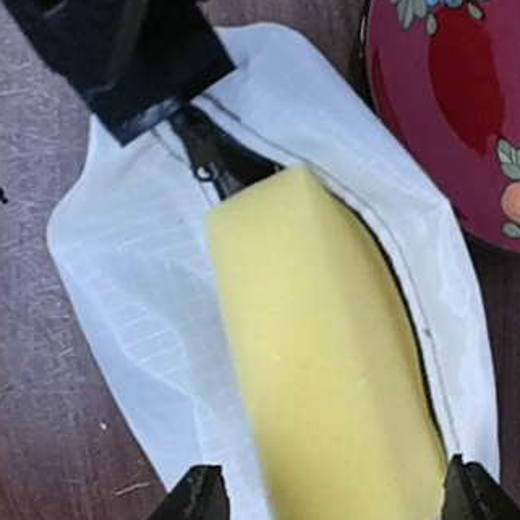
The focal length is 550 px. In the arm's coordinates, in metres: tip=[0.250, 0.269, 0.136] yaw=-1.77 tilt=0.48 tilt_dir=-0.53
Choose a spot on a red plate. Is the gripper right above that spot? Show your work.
Red plate: pixel (519, 51)
Going straight down, the gripper lands at: (319, 447)
Offset right in the image ≈ 0.102 m
Offset up in the image ≈ 0.120 m
Image right, in the arm's axes = (cos(yaw), sin(yaw)) = (cos(-1.77), sin(-1.77)) = (-0.198, -0.980)
Image up, in the arm's axes = (-sin(yaw), cos(yaw)) = (0.980, -0.198)
Move = offset right × image right + offset up × image up = 0.102 × (-0.198, -0.980) + 0.120 × (0.980, -0.198) = (0.097, -0.124) m
New position = tip + move = (0.250, 0.269) + (0.097, -0.124) = (0.347, 0.145) m
Distance to move = √(0.097² + (-0.124)²) = 0.157 m
Lined up (within 0.02 m)? 0.157 ≥ 0.02, so no
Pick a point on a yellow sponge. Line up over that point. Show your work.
Yellow sponge: pixel (316, 321)
Going straight down, the gripper lands at: (319, 447)
Offset right in the image ≈ 0.001 m
Offset up in the image ≈ 0.028 m
Image right, in the arm's axes = (cos(yaw), sin(yaw)) = (cos(-1.77), sin(-1.77)) = (-0.198, -0.980)
Image up, in the arm's axes = (-sin(yaw), cos(yaw)) = (0.980, -0.198)
Move = offset right × image right + offset up × image up = 0.001 × (-0.198, -0.980) + 0.028 × (0.980, -0.198) = (0.027, -0.007) m
New position = tip + move = (0.250, 0.269) + (0.027, -0.007) = (0.277, 0.262) m
Distance to move = √(0.027² + (-0.007)²) = 0.028 m
Lined up already (within 0.02 m)? 0.028 ≥ 0.02, so no
